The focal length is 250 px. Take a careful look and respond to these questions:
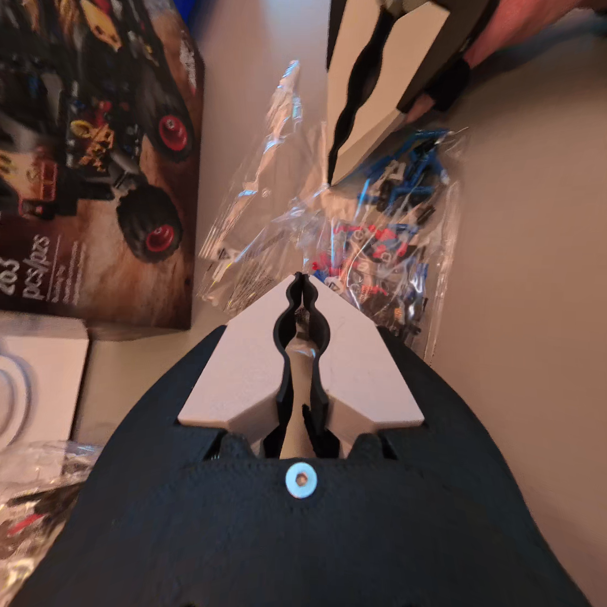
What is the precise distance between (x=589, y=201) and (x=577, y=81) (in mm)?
94

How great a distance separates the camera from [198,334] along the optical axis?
0.667 ft

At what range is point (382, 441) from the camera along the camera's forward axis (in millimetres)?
60

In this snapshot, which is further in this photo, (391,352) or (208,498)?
(391,352)

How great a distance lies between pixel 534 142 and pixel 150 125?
0.268m

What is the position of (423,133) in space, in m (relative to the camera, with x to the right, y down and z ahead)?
(0.091, -0.129, 0.194)

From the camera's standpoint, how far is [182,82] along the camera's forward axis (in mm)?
209

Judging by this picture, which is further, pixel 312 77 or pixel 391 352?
pixel 312 77

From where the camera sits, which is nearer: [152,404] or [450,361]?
[152,404]

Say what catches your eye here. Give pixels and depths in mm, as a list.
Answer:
- fingerless black glove [449,88]: 160 mm
- white box [36,377]: 218 mm

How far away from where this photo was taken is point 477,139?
19.0cm

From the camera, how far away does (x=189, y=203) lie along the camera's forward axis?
21.0 cm

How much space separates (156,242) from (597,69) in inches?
13.25

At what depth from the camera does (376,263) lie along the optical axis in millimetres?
183

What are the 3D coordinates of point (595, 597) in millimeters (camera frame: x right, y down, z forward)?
(156, 157, 136)

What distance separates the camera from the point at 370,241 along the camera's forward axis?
0.187 meters

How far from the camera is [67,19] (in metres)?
0.121

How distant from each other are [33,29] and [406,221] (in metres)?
0.213
